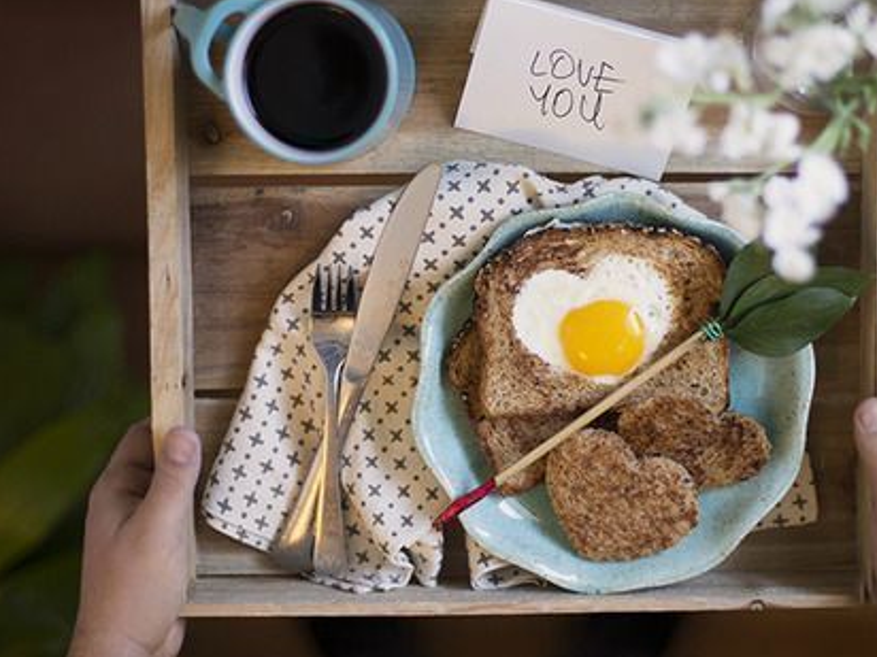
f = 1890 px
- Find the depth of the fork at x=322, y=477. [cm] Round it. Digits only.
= 101
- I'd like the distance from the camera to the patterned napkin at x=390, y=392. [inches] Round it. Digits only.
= 40
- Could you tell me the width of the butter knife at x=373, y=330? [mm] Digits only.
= 17
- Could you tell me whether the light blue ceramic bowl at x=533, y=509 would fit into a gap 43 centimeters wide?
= yes
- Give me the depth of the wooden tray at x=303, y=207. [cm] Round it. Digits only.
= 102
